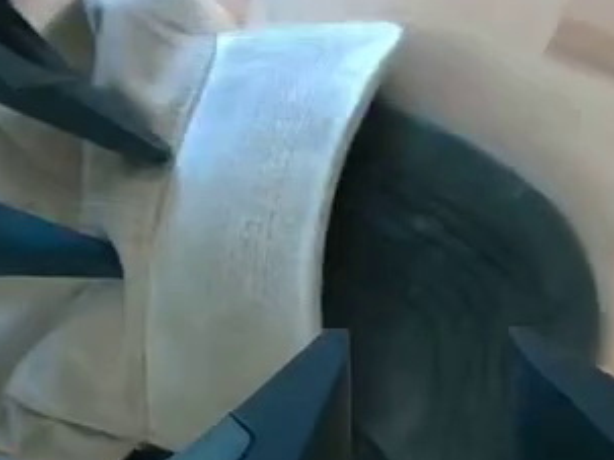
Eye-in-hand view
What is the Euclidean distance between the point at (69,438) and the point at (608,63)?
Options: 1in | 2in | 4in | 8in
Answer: 8in
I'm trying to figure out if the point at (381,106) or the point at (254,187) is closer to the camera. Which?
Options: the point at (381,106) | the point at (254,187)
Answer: the point at (254,187)
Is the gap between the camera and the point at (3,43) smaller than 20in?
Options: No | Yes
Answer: Yes
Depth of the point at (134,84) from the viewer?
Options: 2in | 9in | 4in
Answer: 9in
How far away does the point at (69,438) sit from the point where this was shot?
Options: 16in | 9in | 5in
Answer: 9in
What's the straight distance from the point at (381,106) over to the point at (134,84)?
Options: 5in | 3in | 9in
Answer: 3in
